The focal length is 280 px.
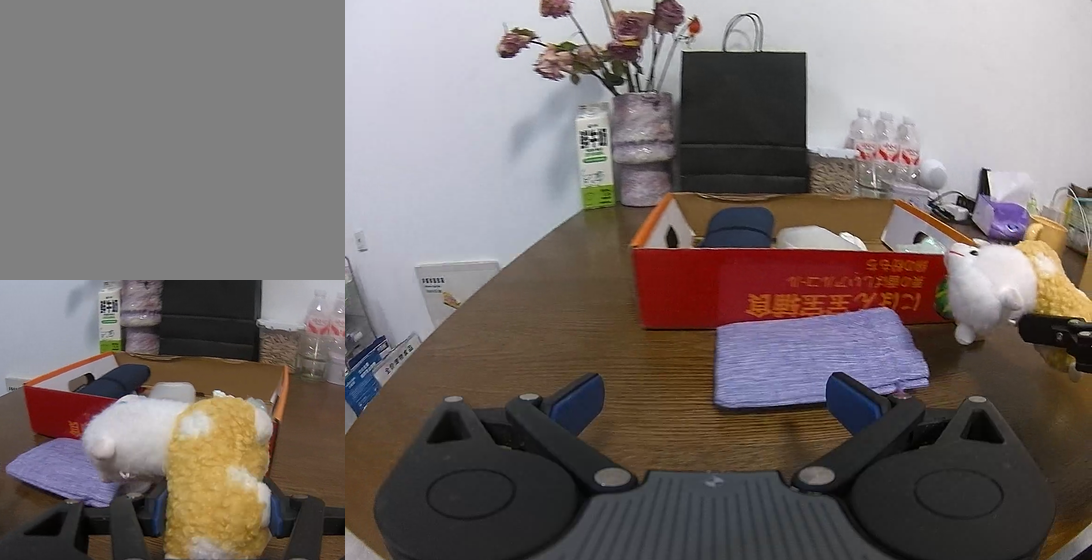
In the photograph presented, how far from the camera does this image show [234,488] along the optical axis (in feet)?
0.360

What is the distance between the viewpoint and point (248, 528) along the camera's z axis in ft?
0.333

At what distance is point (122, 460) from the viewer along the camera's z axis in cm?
14.9

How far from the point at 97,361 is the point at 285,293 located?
52.1 centimetres

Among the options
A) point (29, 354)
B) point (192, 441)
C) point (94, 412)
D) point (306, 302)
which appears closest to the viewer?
point (192, 441)

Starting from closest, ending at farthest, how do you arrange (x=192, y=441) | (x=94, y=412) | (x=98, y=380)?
(x=192, y=441)
(x=94, y=412)
(x=98, y=380)

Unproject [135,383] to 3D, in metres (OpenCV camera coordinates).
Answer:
(-0.055, -0.052, 0.405)

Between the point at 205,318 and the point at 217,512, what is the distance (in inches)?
25.34

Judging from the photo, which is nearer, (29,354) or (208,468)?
(208,468)

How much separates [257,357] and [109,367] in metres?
0.372

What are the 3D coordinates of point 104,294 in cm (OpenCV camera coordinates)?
(-21.8, -37.6, 78.1)

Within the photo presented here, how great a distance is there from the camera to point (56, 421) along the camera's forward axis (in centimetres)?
34.3

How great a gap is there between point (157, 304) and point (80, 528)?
0.743 meters

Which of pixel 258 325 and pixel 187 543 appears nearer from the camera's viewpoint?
pixel 187 543

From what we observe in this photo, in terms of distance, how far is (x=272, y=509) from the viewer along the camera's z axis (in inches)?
4.03

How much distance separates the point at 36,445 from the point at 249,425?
31.2 cm

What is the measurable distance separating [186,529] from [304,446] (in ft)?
0.904

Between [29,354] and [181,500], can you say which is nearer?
[181,500]

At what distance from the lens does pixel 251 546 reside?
102 mm

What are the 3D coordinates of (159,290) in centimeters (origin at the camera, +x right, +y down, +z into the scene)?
(-4.4, -35.9, 72.5)

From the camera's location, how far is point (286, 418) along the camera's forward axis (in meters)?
0.405

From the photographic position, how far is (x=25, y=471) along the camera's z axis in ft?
0.859

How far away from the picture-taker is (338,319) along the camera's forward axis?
597 mm
